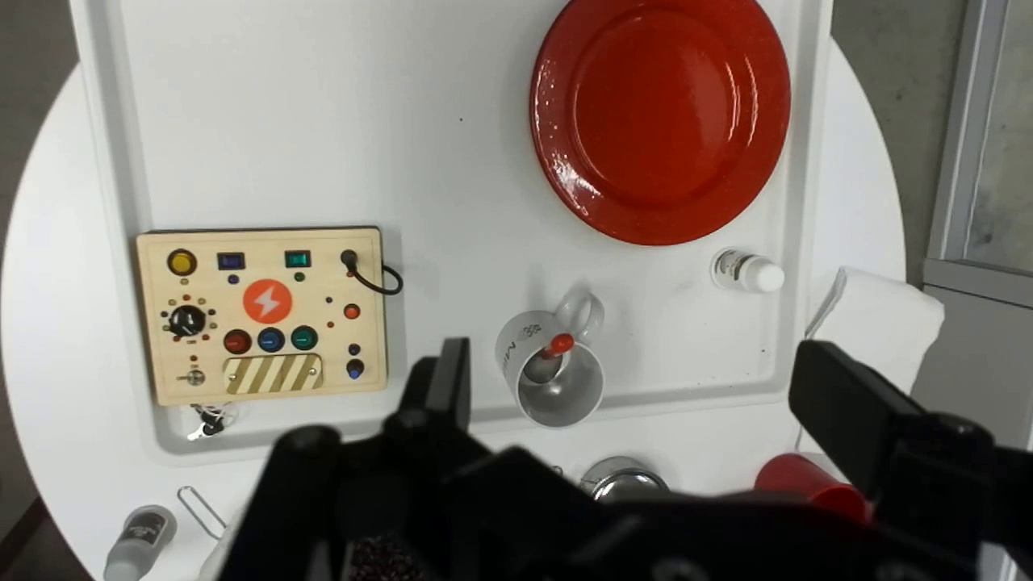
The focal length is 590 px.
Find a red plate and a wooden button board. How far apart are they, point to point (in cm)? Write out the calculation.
Red plate: at (658, 106), depth ≈ 56.0 cm
Wooden button board: at (262, 315), depth ≈ 50.6 cm
Difference across the image ≈ 40.2 cm
Depth difference = 56.0 - 50.6 = 5.4 cm
Distance = √(difference across the image² + depth difference²) = √(40.2² + 5.4²) = 40.6 cm
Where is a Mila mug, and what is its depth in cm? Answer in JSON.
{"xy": [519, 346], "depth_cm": 52.2}
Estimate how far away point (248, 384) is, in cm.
51.2
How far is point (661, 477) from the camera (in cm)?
66.2
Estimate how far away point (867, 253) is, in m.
0.651
